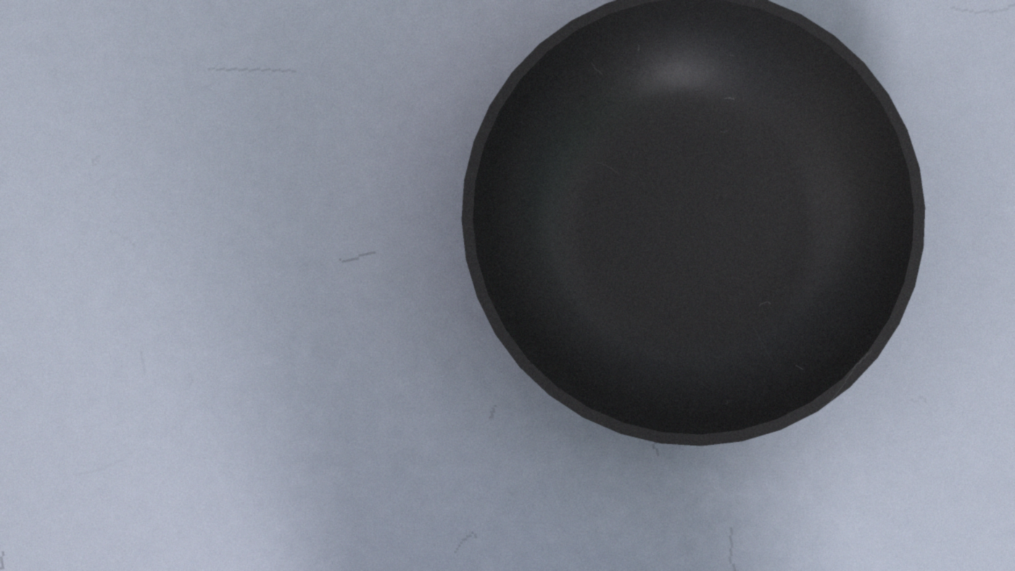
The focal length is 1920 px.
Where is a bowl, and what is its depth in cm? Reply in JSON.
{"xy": [693, 218], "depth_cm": 52.9}
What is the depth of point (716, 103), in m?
0.53
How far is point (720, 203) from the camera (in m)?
0.53
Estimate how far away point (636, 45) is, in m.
0.52
